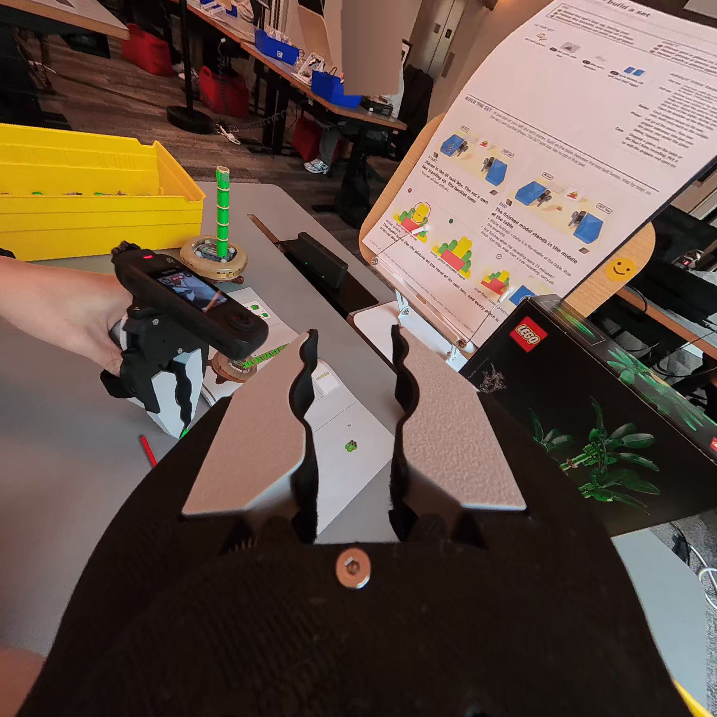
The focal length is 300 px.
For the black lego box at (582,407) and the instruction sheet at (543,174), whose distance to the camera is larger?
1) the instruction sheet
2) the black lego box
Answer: 1)
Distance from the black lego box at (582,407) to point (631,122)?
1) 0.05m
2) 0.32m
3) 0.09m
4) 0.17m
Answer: 2)
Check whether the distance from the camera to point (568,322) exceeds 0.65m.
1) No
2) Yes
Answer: 1)
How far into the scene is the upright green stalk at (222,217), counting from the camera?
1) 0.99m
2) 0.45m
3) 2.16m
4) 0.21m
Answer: 2)
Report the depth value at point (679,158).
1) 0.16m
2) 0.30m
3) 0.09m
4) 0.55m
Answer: 2)
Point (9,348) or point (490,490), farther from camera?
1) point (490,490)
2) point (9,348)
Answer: 2)
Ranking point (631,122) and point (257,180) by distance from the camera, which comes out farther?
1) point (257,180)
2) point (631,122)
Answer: 1)
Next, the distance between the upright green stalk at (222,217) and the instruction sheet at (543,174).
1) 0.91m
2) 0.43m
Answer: 2)
